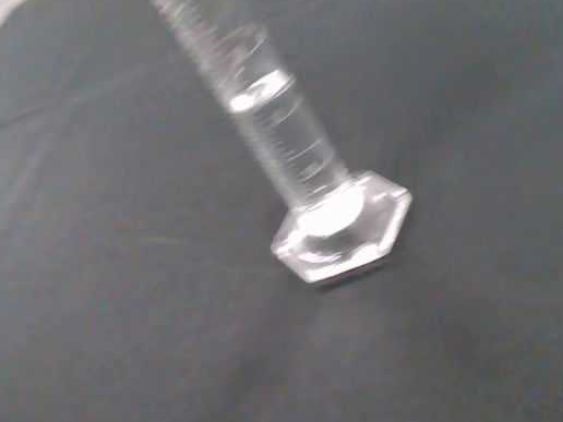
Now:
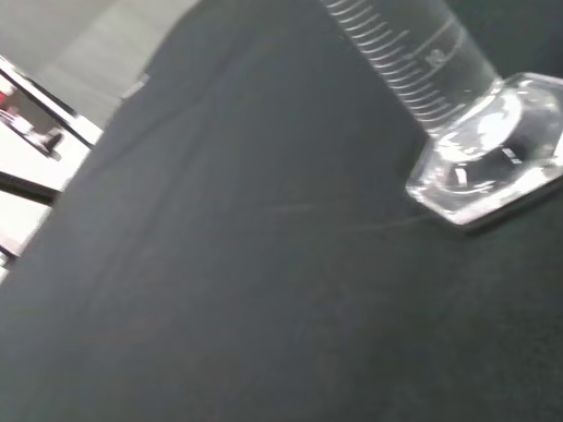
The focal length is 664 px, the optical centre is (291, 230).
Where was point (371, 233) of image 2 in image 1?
[238, 277]
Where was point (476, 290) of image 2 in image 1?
[321, 337]
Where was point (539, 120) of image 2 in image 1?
[373, 212]
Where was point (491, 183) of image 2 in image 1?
[336, 256]
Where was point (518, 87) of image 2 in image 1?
[362, 182]
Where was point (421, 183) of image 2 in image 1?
[283, 246]
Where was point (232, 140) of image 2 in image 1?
[97, 159]
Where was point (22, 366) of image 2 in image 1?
out of view
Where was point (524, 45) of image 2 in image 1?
[364, 140]
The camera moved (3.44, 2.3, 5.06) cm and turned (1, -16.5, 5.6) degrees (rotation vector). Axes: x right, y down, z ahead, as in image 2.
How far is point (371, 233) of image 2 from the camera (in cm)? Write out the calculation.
Same point in image 1: (238, 277)
Lens distortion: small
Corrected for the turn = (238, 277) rotated by (-1, 16.5, -5.6) degrees = (437, 285)
Parallax in x = 437 - 371 = 66 px
Pixels from centre = 437 - 291 = 146 px
Depth = (focal length * move right - pixels from centre * move ahead) / parallax = (664 * 3.44 - 146 * 5.06) / 66 = (2284.16 - 738.76) / 66 = 1545.4 / 66 = 23.4 cm
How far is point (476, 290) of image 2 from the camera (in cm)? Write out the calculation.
Same point in image 1: (321, 337)
Lens distortion: small
Corrected for the turn = (321, 337) rotated by (-1, 16.5, -5.6) degrees = (533, 342)
Parallax in x = 533 - 476 = 57 px
Pixels from centre = 533 - 291 = 242 px
Depth = (focal length * move right - pixels from centre * move ahead) / parallax = (664 * 3.44 - 242 * 5.06) / 57 = (2284.16 - 1224.52) / 57 = 1059.64 / 57 = 18.6 cm
